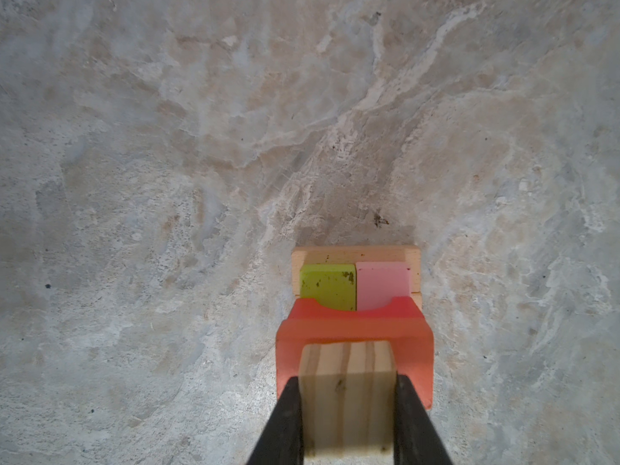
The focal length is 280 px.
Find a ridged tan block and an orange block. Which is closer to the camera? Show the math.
Ridged tan block: at (346, 372), depth: about 8.5 cm
Orange block: at (315, 324), depth: about 11.6 cm
Compare the depths: 8.5 < 11.6
Closer: ridged tan block
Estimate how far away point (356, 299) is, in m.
0.150
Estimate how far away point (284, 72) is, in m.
0.167
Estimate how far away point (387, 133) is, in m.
0.172
